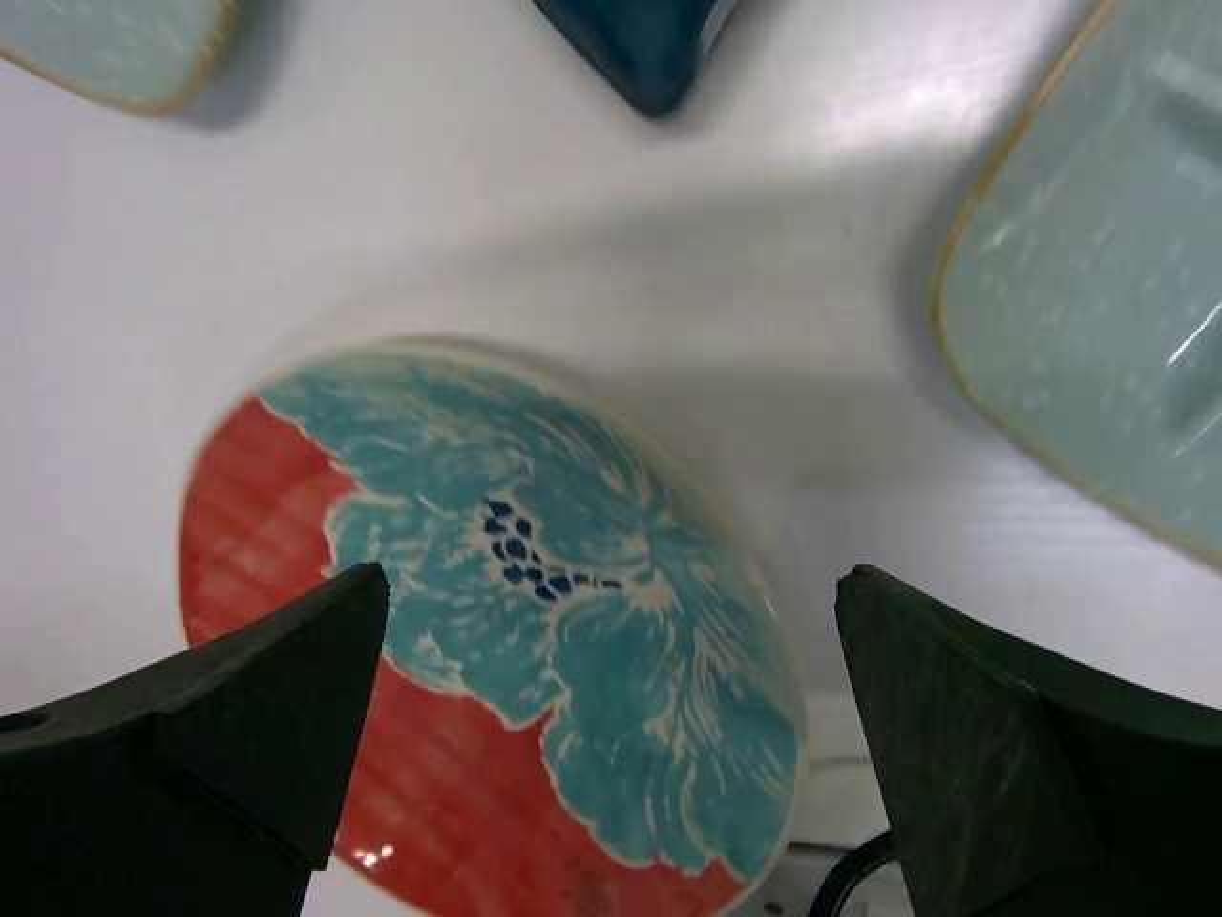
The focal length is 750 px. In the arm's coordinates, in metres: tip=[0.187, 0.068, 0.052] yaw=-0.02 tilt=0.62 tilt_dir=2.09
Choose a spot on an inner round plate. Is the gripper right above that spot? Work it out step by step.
Inner round plate: at (583, 744)
Where the gripper would land: (670, 502)
Gap right in the picture ≈ -0.032 m
Gap up in the picture ≈ -0.095 m
Picture right, in the arm's axes = (cos(yaw), sin(yaw)) = (cos(-0.02), sin(-0.02)) = (1.000, -0.020)
Picture up, in the arm's axes = (-sin(yaw), cos(yaw)) = (0.020, 1.000)
Move = gap right × picture right + gap up × picture up = -0.032 × (1.000, -0.020) + (-0.095) × (0.020, 1.000) = (-0.034, -0.094) m
Goal = tip + move = (0.187, 0.068) + (-0.034, -0.094) = (0.153, -0.026) m
Length of the move = √((-0.034)² + (-0.094)²) = 0.100 m
Lined up (within 0.02 m)? 0.100 ≥ 0.02, so no
